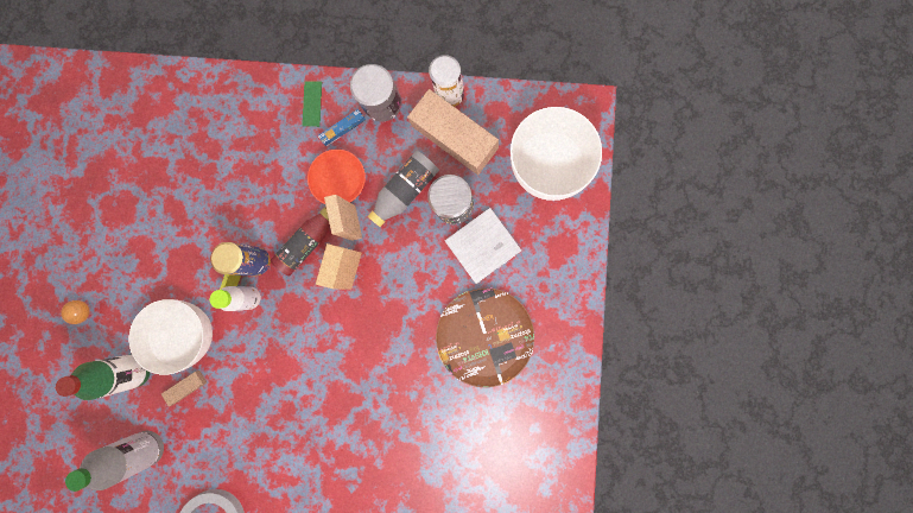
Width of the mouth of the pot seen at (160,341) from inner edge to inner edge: 127 mm
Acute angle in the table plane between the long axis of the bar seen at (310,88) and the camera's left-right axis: 89°
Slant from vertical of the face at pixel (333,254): 90°
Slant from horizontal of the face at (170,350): 0°
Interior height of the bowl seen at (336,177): 22 mm
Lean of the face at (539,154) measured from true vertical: 90°
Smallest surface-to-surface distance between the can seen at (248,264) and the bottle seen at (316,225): 8 mm
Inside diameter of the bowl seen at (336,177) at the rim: 101 mm
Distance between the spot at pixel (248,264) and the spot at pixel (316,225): 133 mm
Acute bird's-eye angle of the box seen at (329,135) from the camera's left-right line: 34°
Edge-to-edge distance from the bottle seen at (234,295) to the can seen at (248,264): 20 mm
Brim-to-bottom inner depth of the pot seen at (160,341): 48 mm
